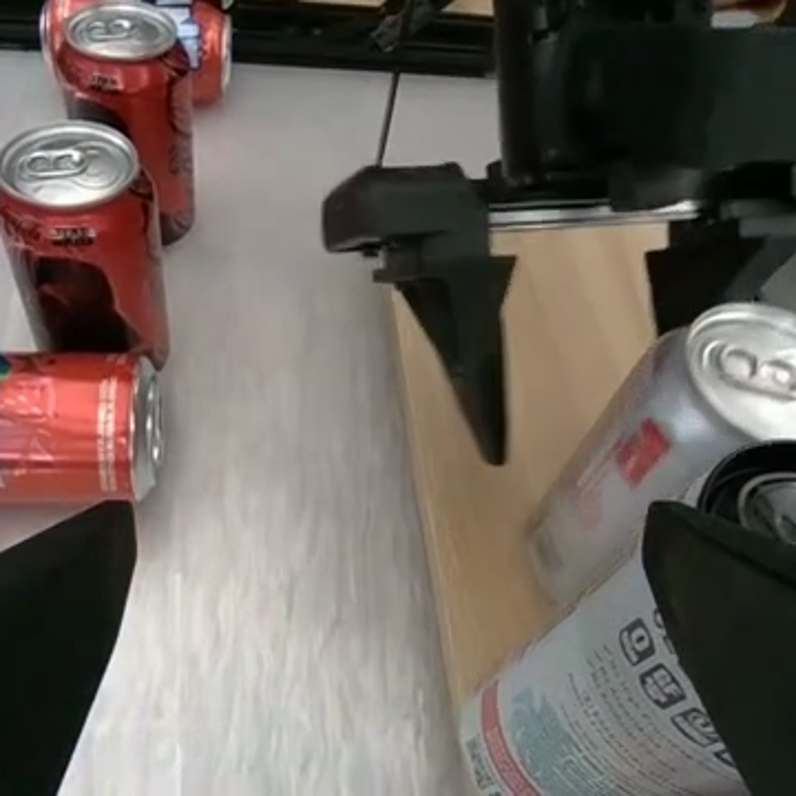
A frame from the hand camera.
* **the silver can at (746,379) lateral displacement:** Right 10.7 cm
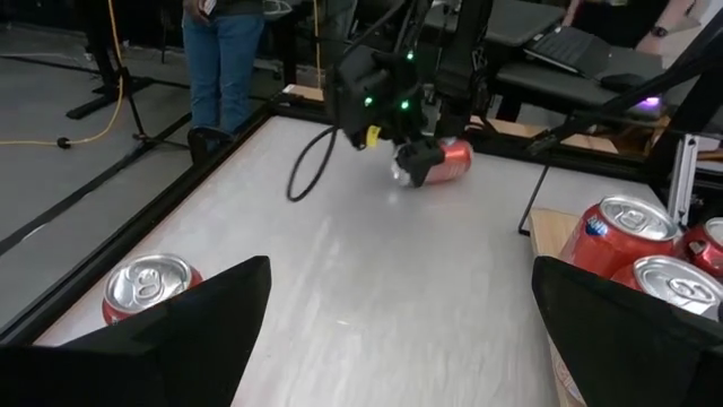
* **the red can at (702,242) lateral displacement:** Right 24.3 cm
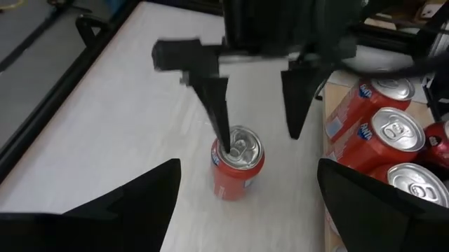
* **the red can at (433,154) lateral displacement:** Right 21.2 cm
